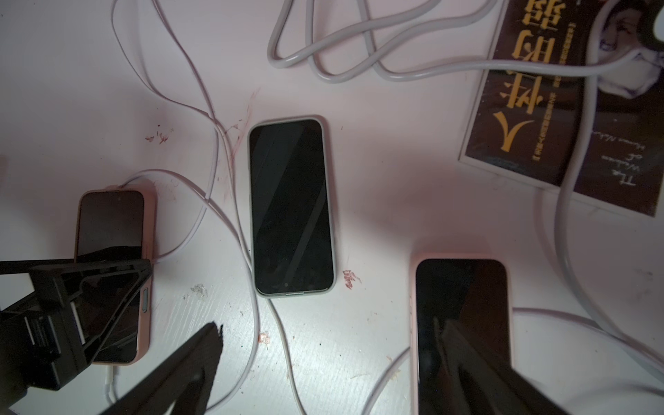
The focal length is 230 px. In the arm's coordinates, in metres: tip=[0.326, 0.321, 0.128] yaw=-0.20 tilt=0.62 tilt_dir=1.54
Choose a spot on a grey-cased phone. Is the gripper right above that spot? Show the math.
Grey-cased phone: at (291, 206)
Spot straight below the gripper: (343, 284)
Gap right in the picture ≈ -0.047 m
Gap up in the picture ≈ 0.065 m
Picture right, in the arm's axes = (cos(yaw), sin(yaw)) = (cos(-0.20), sin(-0.20)) = (0.980, -0.199)
Picture up, in the arm's axes = (-sin(yaw), cos(yaw)) = (0.199, 0.980)
Move = gap right · picture right + gap up · picture up = -0.047 · (0.980, -0.199) + 0.065 · (0.199, 0.980) = (-0.033, 0.073) m
New position = tip + move = (0.326, 0.321) + (-0.033, 0.073) = (0.293, 0.394) m
Length of the move = √((-0.033)² + 0.073²) = 0.080 m
Lined up (within 0.02 m)? 0.080 ≥ 0.02, so no
